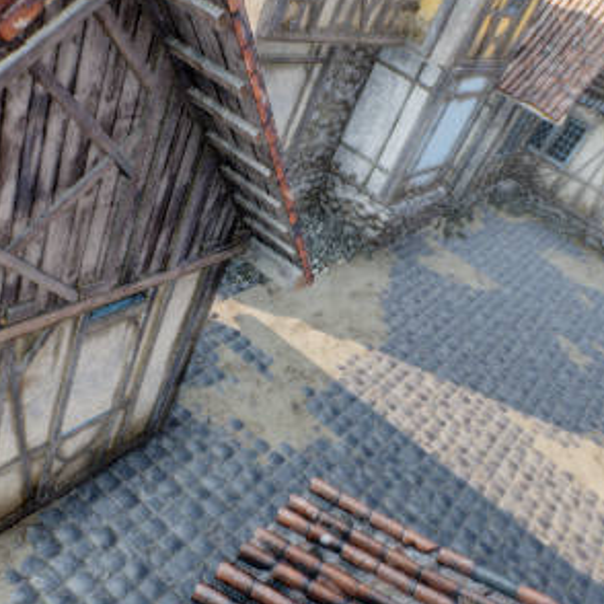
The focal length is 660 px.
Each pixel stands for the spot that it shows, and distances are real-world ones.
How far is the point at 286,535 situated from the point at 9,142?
2625mm

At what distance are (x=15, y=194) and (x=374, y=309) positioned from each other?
9495mm

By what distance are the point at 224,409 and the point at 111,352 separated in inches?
122

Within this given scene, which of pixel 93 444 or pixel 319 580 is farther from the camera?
pixel 93 444

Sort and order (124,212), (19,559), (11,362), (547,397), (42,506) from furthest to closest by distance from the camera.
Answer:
(547,397)
(42,506)
(19,559)
(11,362)
(124,212)

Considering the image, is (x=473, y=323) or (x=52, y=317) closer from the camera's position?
(x=52, y=317)

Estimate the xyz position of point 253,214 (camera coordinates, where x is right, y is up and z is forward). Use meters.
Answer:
(-0.43, 0.73, 5.65)

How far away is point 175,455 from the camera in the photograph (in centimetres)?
788

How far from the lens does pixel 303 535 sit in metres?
3.72

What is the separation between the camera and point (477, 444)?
10436 mm

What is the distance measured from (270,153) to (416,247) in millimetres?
11767

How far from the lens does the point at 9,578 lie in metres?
5.93

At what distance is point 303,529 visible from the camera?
3.74 metres

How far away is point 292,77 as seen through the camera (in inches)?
440

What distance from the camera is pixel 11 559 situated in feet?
19.9

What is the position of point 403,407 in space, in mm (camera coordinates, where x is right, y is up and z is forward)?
(1591, -1705, 10450)

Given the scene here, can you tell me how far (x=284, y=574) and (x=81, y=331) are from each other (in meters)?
2.84

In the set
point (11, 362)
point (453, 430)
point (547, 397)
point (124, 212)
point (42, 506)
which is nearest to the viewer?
point (124, 212)

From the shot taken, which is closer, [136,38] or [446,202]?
[136,38]

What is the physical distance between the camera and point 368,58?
42.5 ft

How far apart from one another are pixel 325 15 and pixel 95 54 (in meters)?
7.02

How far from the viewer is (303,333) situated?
11013 mm

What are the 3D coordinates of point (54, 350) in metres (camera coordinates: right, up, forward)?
(-2.02, -0.40, 5.23)
